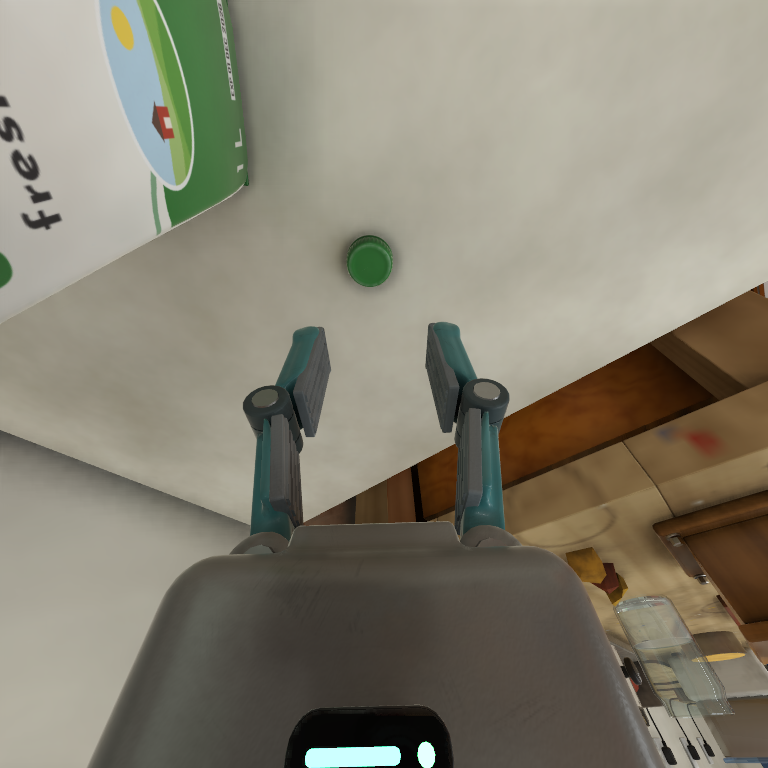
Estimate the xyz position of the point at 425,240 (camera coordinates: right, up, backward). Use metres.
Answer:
(0.024, 0.082, -0.179)

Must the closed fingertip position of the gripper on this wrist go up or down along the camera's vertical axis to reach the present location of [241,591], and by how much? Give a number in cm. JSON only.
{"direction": "down", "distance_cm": 4.1}

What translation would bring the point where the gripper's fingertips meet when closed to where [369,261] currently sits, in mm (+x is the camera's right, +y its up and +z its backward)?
(-5, 60, -39)

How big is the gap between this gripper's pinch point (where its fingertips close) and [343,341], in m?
0.092

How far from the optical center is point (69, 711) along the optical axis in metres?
0.237

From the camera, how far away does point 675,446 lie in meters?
0.248

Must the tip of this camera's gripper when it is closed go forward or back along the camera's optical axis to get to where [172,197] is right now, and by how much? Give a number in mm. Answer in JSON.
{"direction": "back", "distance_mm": 41}

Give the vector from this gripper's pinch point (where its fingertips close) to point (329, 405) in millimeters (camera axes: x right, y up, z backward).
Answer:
(-43, -27, -126)

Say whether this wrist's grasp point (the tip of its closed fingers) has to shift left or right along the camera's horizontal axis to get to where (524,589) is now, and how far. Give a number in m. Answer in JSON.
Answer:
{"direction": "right", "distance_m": 0.024}

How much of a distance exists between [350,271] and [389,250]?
0.025 meters

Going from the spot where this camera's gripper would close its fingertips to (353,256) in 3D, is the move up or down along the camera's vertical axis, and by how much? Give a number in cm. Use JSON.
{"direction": "up", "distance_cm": 6.2}

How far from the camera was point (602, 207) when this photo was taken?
6.67 inches

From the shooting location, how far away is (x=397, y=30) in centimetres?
12.6

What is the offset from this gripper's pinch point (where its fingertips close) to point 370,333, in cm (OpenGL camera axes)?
(-0.6, 2.7, -8.2)

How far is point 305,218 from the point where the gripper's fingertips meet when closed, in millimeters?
97

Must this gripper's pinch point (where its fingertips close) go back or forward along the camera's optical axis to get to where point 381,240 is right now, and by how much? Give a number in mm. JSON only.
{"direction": "forward", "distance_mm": 40}

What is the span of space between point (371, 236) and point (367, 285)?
2.6 centimetres

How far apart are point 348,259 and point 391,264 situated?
0.024m

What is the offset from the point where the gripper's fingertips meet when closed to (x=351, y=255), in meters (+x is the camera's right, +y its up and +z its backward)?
(-0.015, 0.062, -0.036)

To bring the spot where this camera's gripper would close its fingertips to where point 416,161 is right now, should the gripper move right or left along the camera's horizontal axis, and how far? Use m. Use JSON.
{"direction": "right", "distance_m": 0.019}
